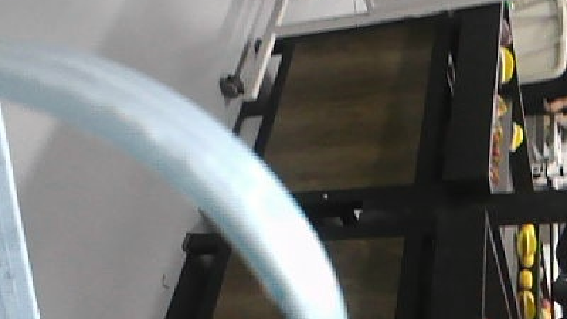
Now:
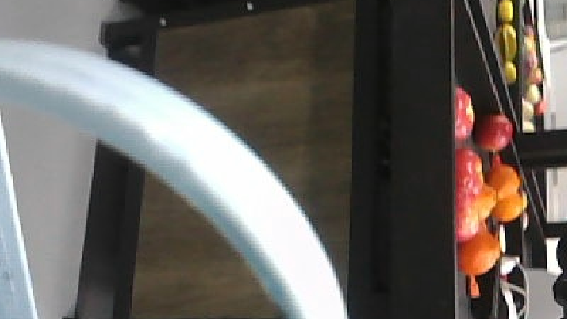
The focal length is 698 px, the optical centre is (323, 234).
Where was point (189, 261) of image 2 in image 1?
out of view
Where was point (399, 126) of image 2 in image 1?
out of view
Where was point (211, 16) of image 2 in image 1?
hidden
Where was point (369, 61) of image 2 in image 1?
[411, 287]
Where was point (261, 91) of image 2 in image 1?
hidden
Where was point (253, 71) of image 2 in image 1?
hidden
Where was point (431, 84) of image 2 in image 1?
[463, 310]
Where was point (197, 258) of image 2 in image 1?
out of view
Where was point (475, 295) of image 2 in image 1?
out of view
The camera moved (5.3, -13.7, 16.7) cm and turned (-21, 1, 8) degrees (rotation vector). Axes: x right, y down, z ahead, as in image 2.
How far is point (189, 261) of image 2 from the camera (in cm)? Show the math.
In image 1: out of view, so can't triangulate
Depth by eye ~ 128.0 cm
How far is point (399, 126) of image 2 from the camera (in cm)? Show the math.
In image 1: out of view, so can't triangulate
Depth by eye ~ 114.0 cm
